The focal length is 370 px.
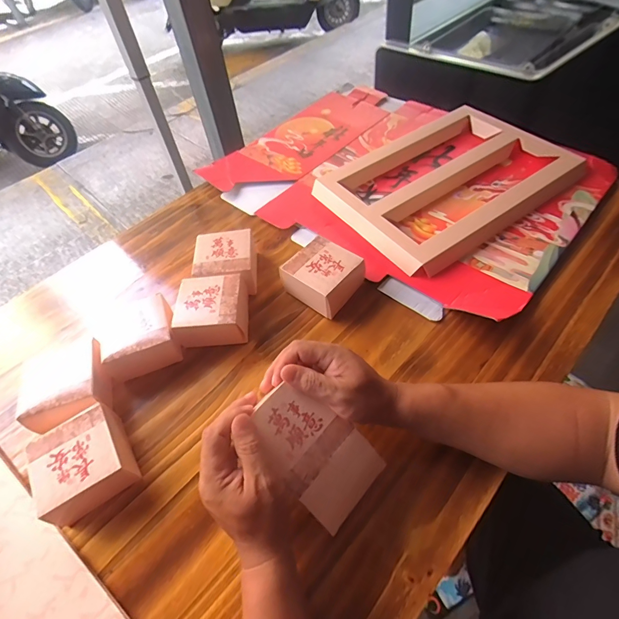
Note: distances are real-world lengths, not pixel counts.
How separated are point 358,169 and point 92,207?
194.4cm

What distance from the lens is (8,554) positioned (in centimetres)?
38.9

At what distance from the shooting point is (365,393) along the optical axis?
357 mm

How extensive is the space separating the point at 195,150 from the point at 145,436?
234.4 centimetres

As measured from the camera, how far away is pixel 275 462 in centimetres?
34.1

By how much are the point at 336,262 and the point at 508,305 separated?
242 millimetres

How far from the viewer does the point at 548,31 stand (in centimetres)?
158.7

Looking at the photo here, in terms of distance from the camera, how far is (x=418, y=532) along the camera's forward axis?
1.236 feet

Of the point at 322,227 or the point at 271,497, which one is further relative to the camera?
the point at 322,227

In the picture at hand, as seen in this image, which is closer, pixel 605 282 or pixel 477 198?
pixel 605 282

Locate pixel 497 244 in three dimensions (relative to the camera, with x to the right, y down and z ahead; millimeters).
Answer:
(294, -102, 587)

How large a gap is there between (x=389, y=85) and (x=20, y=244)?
6.687ft

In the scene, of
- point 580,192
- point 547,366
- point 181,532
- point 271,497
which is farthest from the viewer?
point 580,192

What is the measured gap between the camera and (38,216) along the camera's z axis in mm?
2122

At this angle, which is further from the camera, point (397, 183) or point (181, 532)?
point (397, 183)

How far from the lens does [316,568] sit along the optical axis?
0.368 m

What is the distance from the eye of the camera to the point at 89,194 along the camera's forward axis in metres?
2.227

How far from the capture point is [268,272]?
601mm

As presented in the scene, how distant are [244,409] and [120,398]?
23.6 centimetres

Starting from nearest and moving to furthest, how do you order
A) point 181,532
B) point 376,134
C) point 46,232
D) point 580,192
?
point 181,532 → point 580,192 → point 376,134 → point 46,232

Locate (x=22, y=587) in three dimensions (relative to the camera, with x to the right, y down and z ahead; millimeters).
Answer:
(-284, 276, 371)

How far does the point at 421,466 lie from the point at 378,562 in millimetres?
110

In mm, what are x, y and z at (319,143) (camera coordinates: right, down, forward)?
(21, -358, 811)
